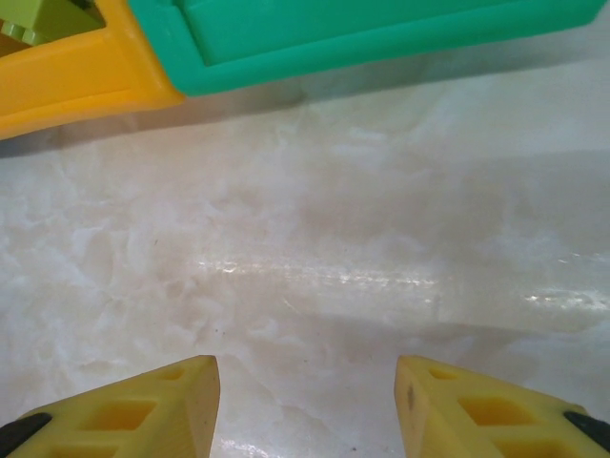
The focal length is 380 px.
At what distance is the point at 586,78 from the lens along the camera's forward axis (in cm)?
11.0

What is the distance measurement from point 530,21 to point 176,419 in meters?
0.117

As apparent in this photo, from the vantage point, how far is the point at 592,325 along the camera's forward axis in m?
0.105

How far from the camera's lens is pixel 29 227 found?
202 mm

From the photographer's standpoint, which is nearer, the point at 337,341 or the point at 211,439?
the point at 211,439

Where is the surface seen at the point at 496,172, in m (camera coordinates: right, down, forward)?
(0.060, -0.019, 0.117)

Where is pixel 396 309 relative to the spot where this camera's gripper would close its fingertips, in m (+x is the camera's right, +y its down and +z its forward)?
(0.030, -0.010, 0.033)

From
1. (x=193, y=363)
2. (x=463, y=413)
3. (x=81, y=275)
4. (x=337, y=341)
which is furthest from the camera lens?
(x=81, y=275)

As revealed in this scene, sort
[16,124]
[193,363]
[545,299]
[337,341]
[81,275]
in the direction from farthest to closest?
[81,275], [16,124], [337,341], [545,299], [193,363]

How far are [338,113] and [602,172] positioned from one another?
0.276 feet

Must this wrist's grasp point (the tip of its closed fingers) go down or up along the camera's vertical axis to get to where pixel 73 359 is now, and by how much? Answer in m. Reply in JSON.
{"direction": "down", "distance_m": 0.027}

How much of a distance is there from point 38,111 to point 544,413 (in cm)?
19.2

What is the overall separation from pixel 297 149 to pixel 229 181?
32mm

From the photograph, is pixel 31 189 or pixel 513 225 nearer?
pixel 513 225

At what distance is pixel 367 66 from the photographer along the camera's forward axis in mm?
135

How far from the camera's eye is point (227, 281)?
5.98 inches

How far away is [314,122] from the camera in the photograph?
0.466ft

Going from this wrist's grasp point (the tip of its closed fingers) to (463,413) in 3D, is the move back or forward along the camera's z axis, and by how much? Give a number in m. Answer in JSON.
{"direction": "back", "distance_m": 0.030}

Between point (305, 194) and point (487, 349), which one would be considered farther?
point (305, 194)

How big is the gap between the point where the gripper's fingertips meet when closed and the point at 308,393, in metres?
0.048

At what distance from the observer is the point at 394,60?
0.132 m

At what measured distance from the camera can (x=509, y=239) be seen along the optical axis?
0.115 meters

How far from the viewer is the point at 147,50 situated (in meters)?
0.118

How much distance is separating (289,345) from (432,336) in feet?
0.169

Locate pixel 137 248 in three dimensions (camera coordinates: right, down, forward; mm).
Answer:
(-77, 7, 171)

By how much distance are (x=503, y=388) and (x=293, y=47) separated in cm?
10.0

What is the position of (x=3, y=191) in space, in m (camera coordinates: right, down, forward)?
(-0.174, -0.024, 0.213)
